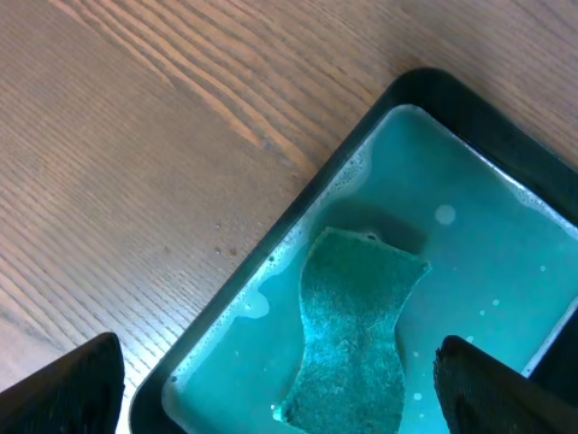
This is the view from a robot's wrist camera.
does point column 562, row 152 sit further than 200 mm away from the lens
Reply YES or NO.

YES

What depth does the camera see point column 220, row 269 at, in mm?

about 253 mm

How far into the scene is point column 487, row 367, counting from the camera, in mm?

about 76 mm

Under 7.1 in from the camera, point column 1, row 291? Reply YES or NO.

NO

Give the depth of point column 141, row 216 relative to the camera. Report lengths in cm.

about 25.6 cm

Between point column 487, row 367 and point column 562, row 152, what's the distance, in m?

about 0.253 m

